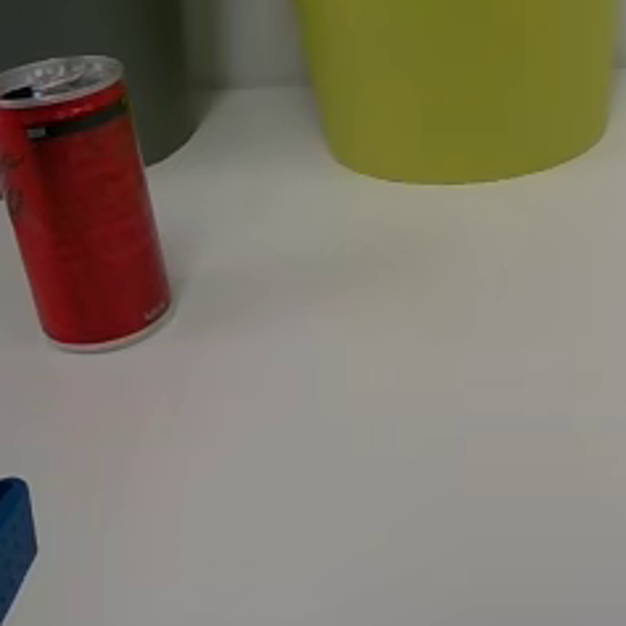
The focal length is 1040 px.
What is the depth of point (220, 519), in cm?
31.0
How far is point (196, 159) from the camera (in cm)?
58.4
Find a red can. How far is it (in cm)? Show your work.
Location: (67, 157)
Endpoints: (45, 63), (107, 344)
Span in pixels = √((107 − 45)² + (344 − 63)²) = 288 px
Real span ≈ 11.0 cm
Distance from the camera = focal length × real span / span in pixels = 1040 × 11.0 / 288 = 39.7 cm
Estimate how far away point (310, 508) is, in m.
0.311
